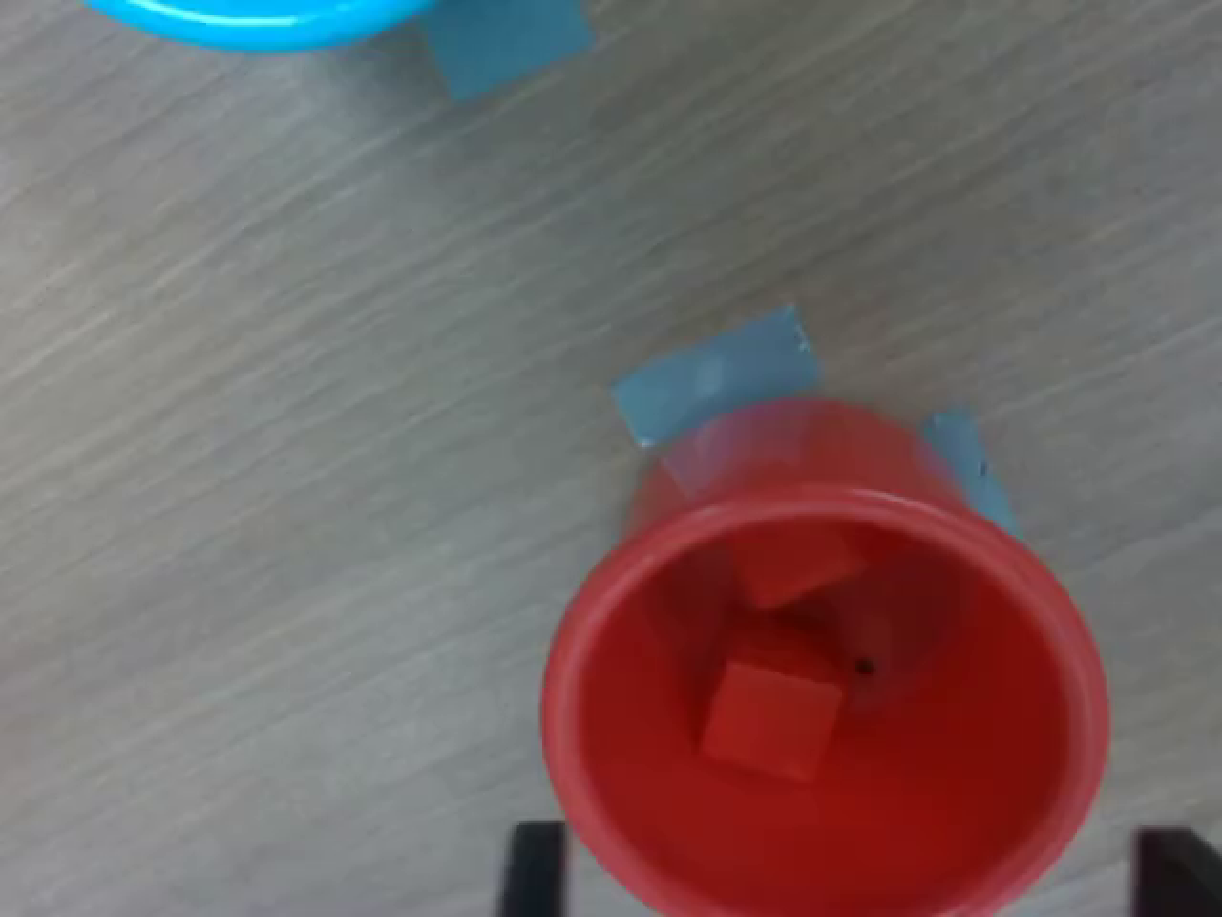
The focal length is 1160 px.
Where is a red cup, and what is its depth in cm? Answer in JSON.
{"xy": [825, 696], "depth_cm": 24.3}
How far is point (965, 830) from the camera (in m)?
0.220
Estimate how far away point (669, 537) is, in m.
0.190
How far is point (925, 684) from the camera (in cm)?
26.4
